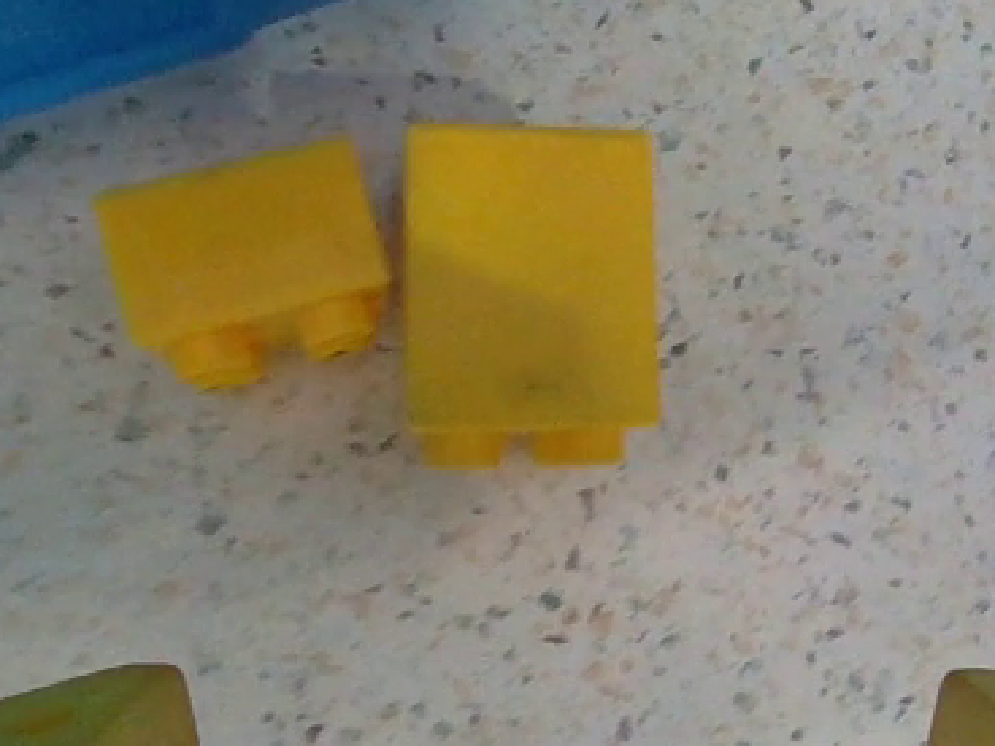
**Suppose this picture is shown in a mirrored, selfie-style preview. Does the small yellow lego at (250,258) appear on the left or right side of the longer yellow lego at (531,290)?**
Right.

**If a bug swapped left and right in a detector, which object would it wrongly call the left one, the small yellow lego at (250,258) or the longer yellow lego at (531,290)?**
The longer yellow lego.

